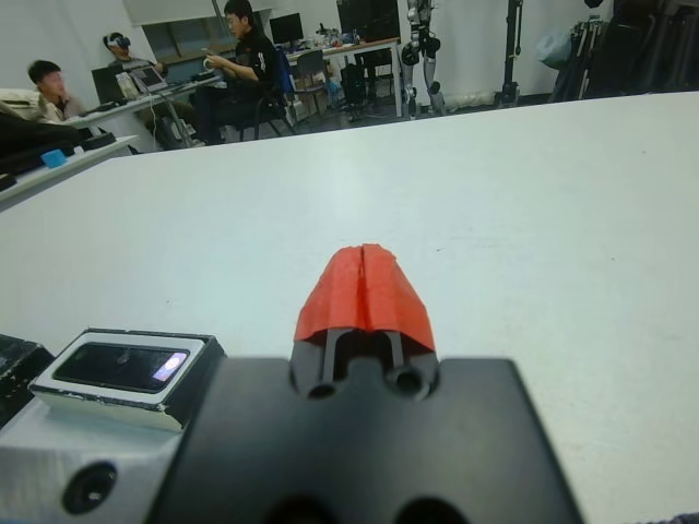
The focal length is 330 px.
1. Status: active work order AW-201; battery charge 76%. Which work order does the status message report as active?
The active work order is AW-201.
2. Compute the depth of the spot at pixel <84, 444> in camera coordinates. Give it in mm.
171 mm.
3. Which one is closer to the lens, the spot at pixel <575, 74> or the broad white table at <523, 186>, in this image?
The broad white table at <523, 186>.
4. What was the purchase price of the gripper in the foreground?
The purchase price cannot be determined from the photograph.
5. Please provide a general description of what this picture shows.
The picture shows a dark gripper with red-covered tips held over a mostly bare white table, with people seated at desks and various equipment in the room behind it.
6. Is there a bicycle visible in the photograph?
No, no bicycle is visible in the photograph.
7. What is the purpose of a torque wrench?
A torque wrench is used to tighten a fastener to a specified torque.
